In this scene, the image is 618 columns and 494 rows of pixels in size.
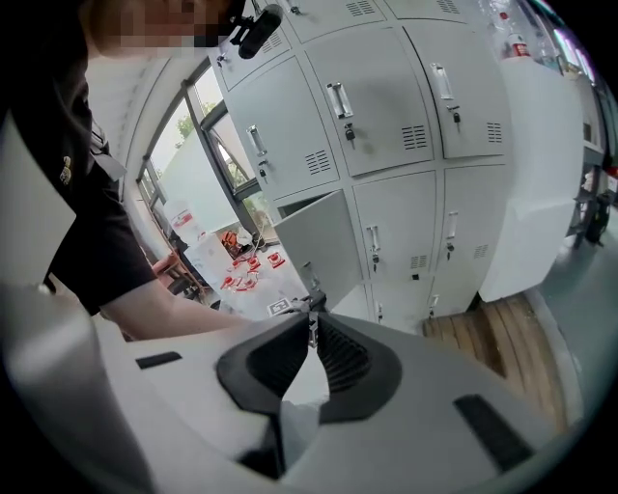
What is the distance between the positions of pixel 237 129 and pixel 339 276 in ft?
2.169

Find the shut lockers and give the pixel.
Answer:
[385, 96]

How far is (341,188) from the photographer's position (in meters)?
0.446

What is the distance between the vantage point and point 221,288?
43.58 inches

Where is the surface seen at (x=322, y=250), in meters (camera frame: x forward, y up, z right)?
(0.465, -0.021, 0.031)

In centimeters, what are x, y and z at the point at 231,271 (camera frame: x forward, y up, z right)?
(129.9, -27.1, -78.6)

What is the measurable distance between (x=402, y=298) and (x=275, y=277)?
32.68 inches

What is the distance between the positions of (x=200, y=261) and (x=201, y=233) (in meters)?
0.271

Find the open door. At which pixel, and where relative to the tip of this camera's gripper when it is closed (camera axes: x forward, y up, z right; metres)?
(324,246), offset (0.362, 0.044, 0.047)

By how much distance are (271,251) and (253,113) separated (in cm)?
131.7

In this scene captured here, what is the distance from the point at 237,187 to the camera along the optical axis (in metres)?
1.385

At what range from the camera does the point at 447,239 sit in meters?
0.423

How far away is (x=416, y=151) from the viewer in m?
0.317

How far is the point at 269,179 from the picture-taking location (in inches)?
19.40

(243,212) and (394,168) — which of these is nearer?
(394,168)

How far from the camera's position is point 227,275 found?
1.255 metres

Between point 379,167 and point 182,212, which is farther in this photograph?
point 182,212

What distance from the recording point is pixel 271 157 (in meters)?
0.443

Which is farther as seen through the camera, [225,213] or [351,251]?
[225,213]
